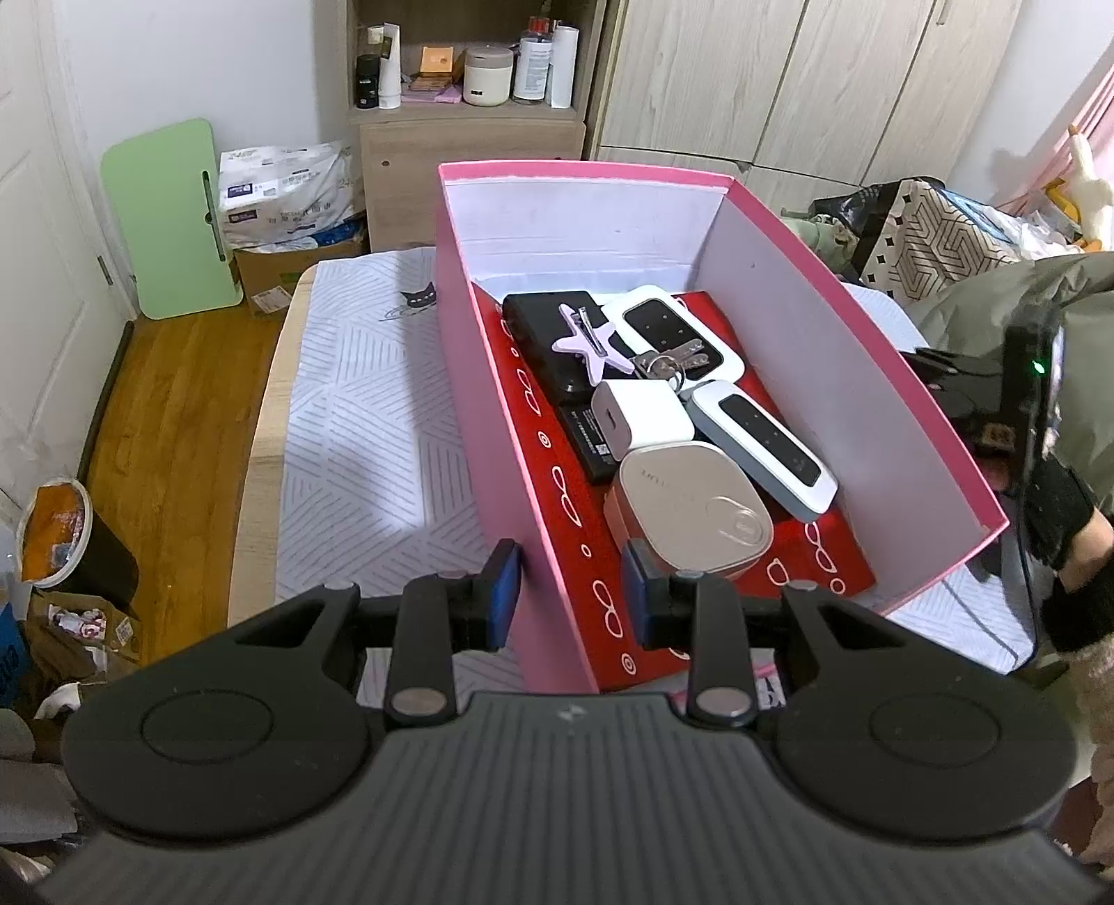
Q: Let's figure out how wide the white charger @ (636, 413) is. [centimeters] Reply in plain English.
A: The white charger @ (636, 413) is roughly 5 cm across.
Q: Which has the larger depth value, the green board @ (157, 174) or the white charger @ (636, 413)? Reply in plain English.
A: Checking the green board @ (157, 174) against the white charger @ (636, 413), the farther from the camera turns out to be the green board.
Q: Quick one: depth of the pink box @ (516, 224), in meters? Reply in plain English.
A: The pink box @ (516, 224) is at a depth of 0.31 m.
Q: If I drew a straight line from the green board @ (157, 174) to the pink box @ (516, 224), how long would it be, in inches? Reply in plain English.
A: The pink box @ (516, 224) lies at a distance from the green board @ (157, 174) of about 52 in.
